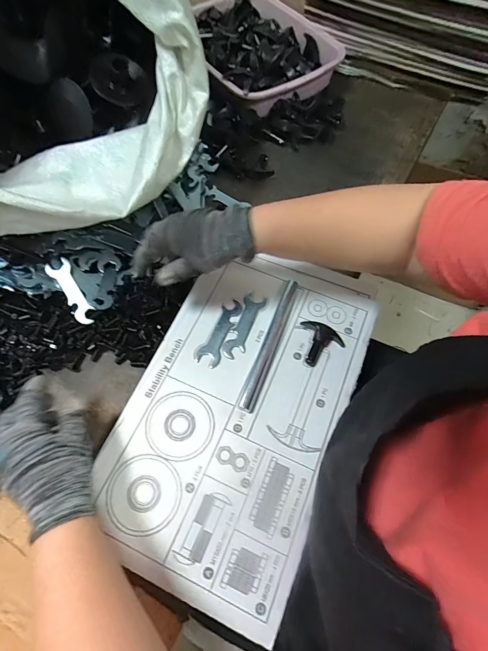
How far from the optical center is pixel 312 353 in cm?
39.6

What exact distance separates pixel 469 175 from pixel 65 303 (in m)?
1.433

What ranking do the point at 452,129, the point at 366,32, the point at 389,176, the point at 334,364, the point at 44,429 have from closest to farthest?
the point at 44,429
the point at 334,364
the point at 389,176
the point at 366,32
the point at 452,129

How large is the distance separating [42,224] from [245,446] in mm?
355

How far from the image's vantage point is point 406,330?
4.313 ft

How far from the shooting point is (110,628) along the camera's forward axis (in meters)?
0.223

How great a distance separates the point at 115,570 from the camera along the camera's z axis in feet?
0.862

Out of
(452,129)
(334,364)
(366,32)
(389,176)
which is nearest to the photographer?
(334,364)

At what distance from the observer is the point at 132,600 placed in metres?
0.253

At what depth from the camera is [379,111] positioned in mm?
646

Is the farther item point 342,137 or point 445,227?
point 342,137

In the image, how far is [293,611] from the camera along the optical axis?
1.233 ft

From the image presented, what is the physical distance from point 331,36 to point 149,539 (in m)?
0.910

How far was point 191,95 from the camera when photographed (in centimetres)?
39.7

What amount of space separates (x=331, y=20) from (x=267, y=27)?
145 millimetres

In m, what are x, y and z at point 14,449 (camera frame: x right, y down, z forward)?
(-0.186, 0.101, 0.272)

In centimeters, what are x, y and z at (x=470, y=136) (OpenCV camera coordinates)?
(75.4, -63.0, 111.6)

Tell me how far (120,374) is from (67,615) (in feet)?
0.794

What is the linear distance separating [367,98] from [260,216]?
542 millimetres

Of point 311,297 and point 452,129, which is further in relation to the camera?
point 452,129

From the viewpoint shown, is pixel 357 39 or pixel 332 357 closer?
pixel 332 357

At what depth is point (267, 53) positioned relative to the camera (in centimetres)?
59.8

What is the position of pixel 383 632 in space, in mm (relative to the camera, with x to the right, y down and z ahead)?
(73, 159, 174)
